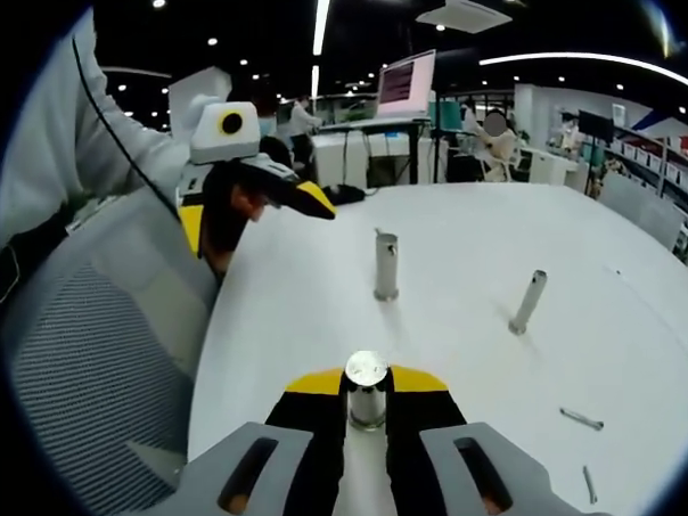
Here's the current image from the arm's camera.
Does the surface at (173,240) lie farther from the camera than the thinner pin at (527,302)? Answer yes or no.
yes
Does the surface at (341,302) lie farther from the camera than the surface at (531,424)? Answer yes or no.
yes
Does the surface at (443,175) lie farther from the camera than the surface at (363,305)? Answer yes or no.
yes
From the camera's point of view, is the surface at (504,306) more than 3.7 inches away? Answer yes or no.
yes
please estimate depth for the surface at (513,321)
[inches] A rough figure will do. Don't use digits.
seven inches
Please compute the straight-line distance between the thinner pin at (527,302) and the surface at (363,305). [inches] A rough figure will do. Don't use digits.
six inches
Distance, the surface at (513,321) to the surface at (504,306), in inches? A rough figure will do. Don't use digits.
one inch
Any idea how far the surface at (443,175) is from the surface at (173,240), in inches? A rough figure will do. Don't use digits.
eighty-eight inches
